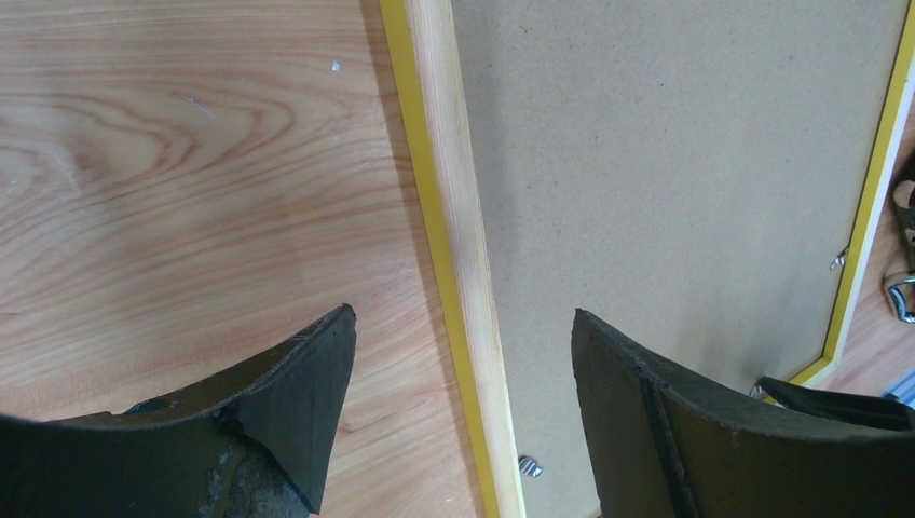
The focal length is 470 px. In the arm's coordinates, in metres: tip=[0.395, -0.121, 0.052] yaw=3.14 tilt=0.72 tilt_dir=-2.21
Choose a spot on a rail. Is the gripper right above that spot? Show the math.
Rail: at (452, 216)
Where the gripper would land: (411, 275)
Offset right in the picture ≈ 0.011 m
Offset up in the picture ≈ 0.026 m
Picture right, in the arm's axes = (cos(yaw), sin(yaw)) = (cos(3.14), sin(3.14)) = (-1.000, 0.002)
Picture up, in the arm's axes = (-sin(yaw), cos(yaw)) = (-0.002, -1.000)
Move = offset right · picture right + offset up · picture up = 0.011 · (-1.000, 0.002) + 0.026 · (-0.002, -1.000) = (-0.011, -0.026) m
Goal = tip + move = (0.395, -0.121) + (-0.011, -0.026) = (0.384, -0.147) m
Length of the move = √((-0.011)² + (-0.026)²) = 0.028 m
Lined up (within 0.02 m)? 0.028 ≥ 0.02, so no
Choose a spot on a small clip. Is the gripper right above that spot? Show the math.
Small clip: at (529, 466)
Where the gripper would land: (411, 275)
Offset right in the picture ≈ 0.064 m
Offset up in the picture ≈ -0.121 m
Picture right, in the arm's axes = (cos(yaw), sin(yaw)) = (cos(3.14), sin(3.14)) = (-1.000, 0.002)
Picture up, in the arm's axes = (-sin(yaw), cos(yaw)) = (-0.002, -1.000)
Move = offset right · picture right + offset up · picture up = 0.064 · (-1.000, 0.002) + (-0.121) · (-0.002, -1.000) = (-0.064, 0.121) m
Goal = tip + move = (0.395, -0.121) + (-0.064, 0.121) = (0.331, 0.000) m
Length of the move = √((-0.064)² + 0.121²) = 0.137 m
Lined up (within 0.02 m)? 0.137 ≥ 0.02, so no
